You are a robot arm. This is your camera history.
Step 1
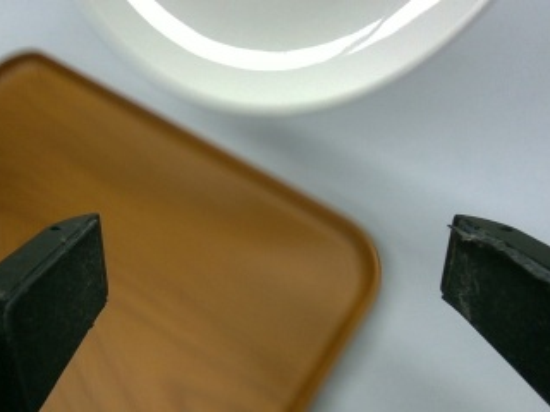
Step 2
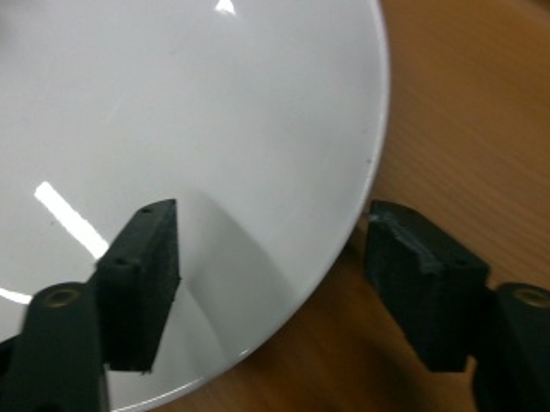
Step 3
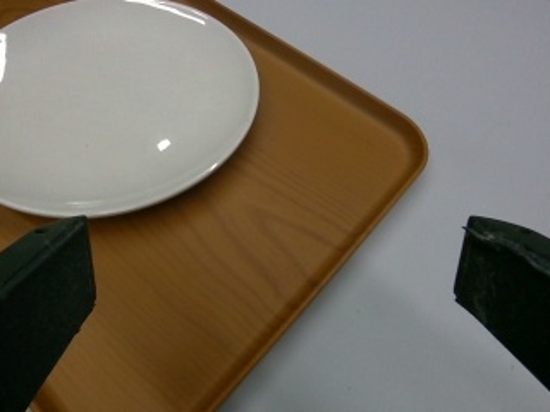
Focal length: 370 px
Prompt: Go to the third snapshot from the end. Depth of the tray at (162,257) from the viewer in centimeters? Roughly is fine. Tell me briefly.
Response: About 22 centimetres from the camera.

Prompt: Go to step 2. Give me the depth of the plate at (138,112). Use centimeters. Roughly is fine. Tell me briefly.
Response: About 13 centimetres.

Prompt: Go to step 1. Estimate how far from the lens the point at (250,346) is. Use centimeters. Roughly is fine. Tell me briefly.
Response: Looks like 19 centimetres.

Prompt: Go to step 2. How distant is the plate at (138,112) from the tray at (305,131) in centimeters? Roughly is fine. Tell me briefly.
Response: The distance is about 6 centimetres.

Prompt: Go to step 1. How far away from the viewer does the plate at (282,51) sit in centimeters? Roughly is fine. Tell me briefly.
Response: Approximately 17 centimetres.

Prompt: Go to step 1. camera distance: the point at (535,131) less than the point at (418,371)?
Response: no

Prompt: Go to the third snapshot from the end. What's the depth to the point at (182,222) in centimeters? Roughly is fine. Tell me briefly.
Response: Approximately 23 centimetres.

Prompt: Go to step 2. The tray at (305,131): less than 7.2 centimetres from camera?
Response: no

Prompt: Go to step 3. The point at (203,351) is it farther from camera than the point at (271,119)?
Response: no

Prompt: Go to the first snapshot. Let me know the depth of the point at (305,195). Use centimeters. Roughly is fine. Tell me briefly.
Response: I'd estimate 22 centimetres.

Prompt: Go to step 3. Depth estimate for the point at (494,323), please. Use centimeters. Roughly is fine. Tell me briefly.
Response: 8 centimetres, roughly.

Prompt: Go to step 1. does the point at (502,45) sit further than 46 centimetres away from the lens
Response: no

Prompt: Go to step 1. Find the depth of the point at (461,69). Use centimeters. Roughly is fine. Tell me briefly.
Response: The point at (461,69) sits about 26 centimetres away.

